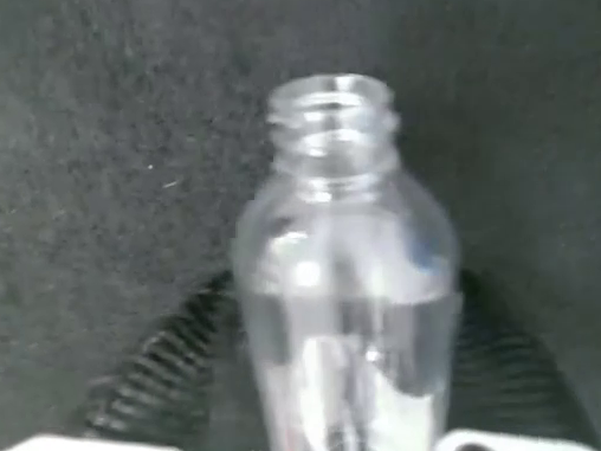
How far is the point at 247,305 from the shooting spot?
120mm

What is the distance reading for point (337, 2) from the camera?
10.7cm

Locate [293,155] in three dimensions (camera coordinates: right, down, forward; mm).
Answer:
(-1, -15, 115)

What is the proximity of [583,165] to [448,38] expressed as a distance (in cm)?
4.3

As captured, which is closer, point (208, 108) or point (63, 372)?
point (208, 108)

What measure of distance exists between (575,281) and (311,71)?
8.3 centimetres

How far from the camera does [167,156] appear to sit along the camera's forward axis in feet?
0.414

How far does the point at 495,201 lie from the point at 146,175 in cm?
8.3

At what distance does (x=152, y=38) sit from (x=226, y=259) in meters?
0.055

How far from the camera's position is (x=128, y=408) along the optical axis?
0.294 ft

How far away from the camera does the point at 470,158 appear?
0.393 ft

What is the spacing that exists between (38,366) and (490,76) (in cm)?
14.4

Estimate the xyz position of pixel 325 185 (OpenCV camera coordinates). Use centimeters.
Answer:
(0.5, -0.9, 11.5)

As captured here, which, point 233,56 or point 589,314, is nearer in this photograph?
point 233,56

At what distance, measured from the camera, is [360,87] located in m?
0.112

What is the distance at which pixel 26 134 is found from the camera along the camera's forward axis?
12.6 centimetres

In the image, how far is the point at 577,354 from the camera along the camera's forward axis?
142 mm

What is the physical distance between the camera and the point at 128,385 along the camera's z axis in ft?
0.308

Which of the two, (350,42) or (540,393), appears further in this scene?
(350,42)

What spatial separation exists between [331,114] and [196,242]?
0.161 feet

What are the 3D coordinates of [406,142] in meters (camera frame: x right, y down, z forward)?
(0.024, -0.018, 0.118)

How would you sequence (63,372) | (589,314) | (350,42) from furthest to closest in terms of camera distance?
(63,372) → (589,314) → (350,42)

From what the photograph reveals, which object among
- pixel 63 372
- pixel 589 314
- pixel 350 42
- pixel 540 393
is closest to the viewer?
pixel 540 393
